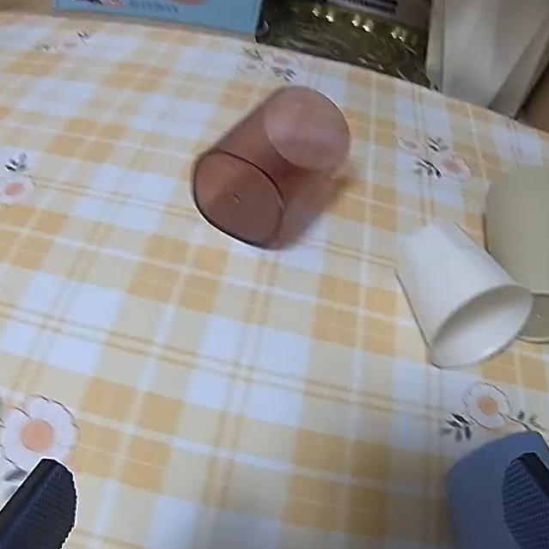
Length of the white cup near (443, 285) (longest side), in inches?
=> 3.4 in.
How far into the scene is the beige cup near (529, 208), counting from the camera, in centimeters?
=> 31.9 cm.
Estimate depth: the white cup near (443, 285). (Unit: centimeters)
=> 27.3 cm.
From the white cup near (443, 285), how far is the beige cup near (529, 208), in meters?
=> 0.105 m.
